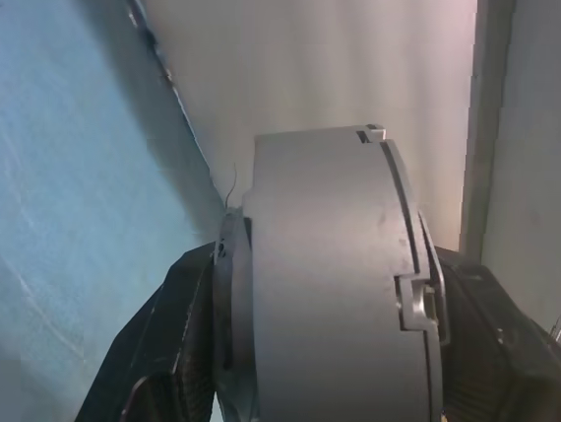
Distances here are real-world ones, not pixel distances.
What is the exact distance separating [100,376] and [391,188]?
62mm

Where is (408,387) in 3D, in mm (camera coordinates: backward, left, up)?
(-63, -21, -29)

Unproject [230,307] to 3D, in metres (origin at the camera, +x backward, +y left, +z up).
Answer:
(-0.073, 0.009, -0.018)

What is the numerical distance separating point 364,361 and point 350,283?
13mm

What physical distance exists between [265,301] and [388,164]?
1.52 inches

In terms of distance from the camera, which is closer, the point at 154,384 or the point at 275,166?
the point at 154,384

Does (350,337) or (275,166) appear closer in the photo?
(350,337)

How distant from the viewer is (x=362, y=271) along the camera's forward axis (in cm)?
6.6

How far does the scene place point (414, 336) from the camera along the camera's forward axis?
0.209 ft

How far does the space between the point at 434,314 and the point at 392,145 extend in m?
0.037

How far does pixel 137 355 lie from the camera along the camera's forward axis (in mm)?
63

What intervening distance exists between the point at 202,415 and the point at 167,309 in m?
0.022

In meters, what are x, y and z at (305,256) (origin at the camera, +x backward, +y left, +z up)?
(-0.068, -0.004, -0.008)

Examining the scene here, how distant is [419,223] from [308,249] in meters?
0.022

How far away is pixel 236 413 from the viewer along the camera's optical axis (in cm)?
7.4

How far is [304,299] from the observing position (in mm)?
65

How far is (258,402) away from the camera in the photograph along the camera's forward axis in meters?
0.064

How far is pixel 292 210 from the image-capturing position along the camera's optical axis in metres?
0.074

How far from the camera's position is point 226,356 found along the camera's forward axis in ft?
0.240

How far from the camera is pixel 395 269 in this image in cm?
6.7
